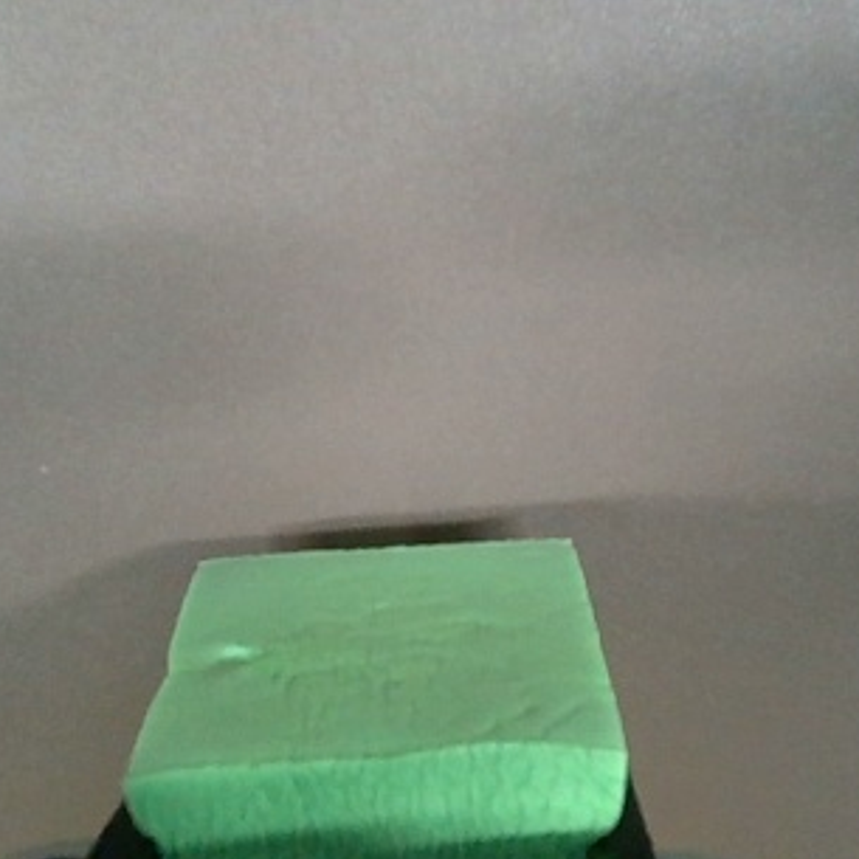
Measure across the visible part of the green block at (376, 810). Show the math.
Actual size ≈ 5.9 cm
Endpoints: (133, 814), (621, 806)
Apparent size = √((621 - 133)² + (814 - 806)²) = 488 px
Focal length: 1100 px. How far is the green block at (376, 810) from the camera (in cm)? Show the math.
Depth = focal length × actual size / apparent size = 1100 × 5.9 / 488 = 13.3 cm
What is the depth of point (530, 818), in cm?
13.2
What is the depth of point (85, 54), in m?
0.172
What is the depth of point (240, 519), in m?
0.195
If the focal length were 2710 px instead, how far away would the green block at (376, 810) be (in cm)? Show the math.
Depth = focal length × actual size / apparent size = 2710 × 5.9 / 488 = 32.8 cm
